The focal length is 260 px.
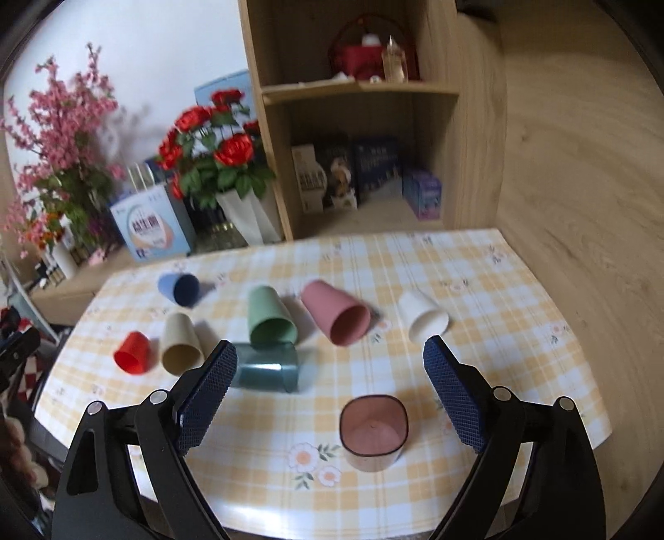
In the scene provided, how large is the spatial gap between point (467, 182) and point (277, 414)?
596mm

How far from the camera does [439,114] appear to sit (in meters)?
0.51

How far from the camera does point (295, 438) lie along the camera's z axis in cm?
26.7

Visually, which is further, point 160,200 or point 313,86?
point 160,200

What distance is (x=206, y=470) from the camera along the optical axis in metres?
0.23

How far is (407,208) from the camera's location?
2.466 feet

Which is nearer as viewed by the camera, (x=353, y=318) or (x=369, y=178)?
(x=353, y=318)

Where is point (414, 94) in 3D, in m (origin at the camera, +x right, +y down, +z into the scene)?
(0.271, -0.568, 0.622)

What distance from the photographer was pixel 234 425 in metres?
0.28

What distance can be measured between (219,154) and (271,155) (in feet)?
0.36

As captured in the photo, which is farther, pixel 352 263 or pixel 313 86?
pixel 352 263

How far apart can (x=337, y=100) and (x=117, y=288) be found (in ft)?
2.98

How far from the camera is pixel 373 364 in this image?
0.34 m

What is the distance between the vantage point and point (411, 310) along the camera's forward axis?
1.124 feet

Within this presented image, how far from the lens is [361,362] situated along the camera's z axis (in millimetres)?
345

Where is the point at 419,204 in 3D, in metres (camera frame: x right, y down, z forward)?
(0.251, -0.198, 0.659)

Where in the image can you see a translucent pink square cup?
(373, 432)

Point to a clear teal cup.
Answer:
(265,367)

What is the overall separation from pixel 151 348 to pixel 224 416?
0.764 ft
